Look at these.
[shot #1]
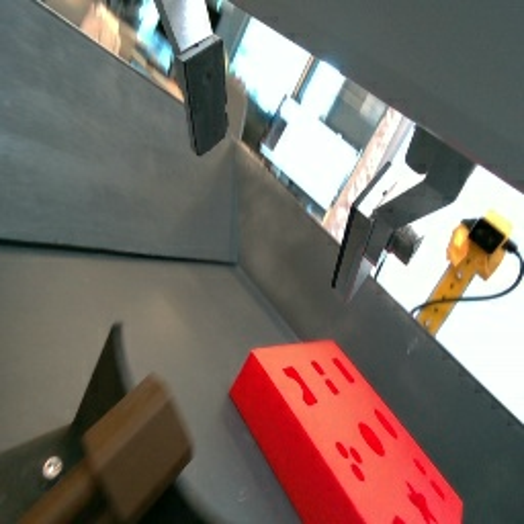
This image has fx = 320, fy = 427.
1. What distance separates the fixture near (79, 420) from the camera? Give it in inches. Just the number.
8.5
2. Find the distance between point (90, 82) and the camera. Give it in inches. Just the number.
15.5
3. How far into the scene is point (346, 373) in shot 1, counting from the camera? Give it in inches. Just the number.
18.6
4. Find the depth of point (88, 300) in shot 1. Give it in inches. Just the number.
12.6
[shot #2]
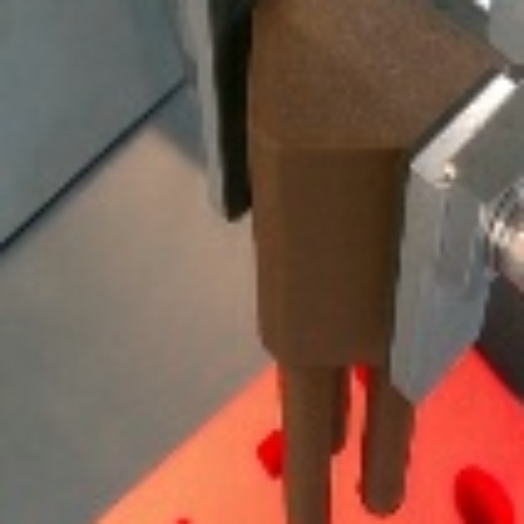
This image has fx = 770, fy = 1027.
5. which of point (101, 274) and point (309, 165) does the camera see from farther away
point (101, 274)
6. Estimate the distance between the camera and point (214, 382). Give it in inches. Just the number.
19.3
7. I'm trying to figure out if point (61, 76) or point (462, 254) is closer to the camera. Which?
point (462, 254)
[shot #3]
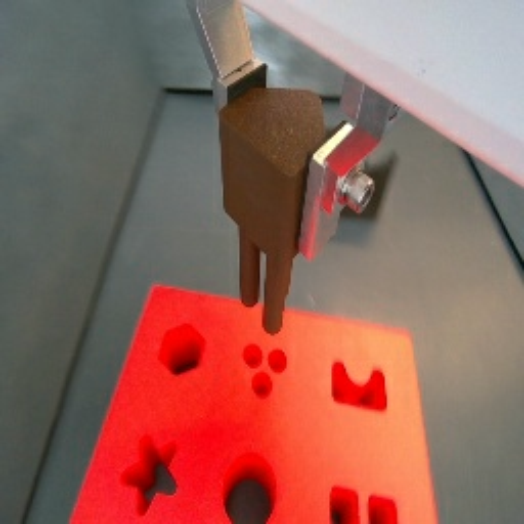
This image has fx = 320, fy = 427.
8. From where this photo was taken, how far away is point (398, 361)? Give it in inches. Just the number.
10.3
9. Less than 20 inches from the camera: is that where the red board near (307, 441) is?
Yes.
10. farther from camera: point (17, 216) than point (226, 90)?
Yes.
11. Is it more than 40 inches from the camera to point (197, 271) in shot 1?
No.
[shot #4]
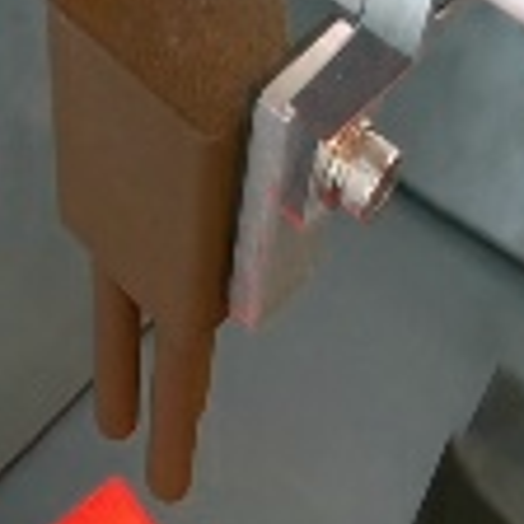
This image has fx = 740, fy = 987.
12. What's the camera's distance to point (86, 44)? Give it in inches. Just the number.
4.8
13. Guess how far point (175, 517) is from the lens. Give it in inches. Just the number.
18.0
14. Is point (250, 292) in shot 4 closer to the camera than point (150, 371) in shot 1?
Yes.
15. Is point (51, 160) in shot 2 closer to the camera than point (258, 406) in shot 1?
No.
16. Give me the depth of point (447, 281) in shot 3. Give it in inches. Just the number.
14.6
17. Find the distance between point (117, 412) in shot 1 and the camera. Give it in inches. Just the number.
6.4
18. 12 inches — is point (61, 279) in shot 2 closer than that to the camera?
No.
